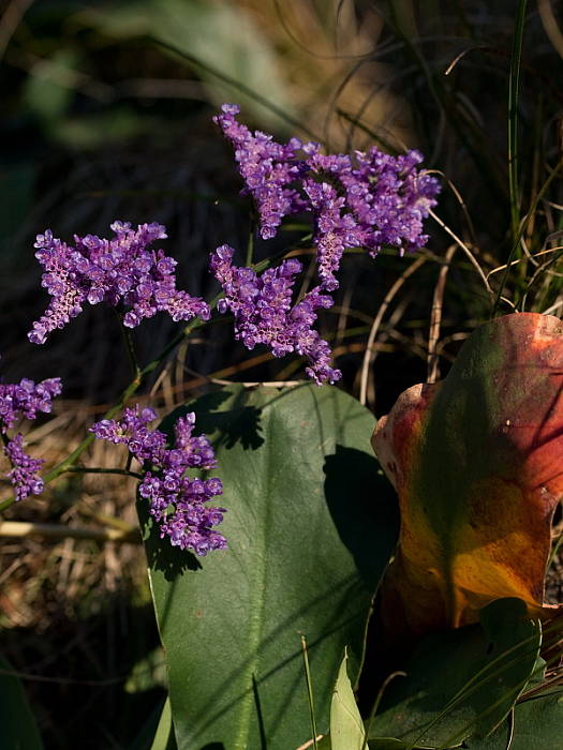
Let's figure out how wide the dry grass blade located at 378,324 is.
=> 0.3 cm
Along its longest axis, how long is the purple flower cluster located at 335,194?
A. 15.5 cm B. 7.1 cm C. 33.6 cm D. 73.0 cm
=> B.
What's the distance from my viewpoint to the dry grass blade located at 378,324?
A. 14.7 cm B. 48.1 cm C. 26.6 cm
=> B.
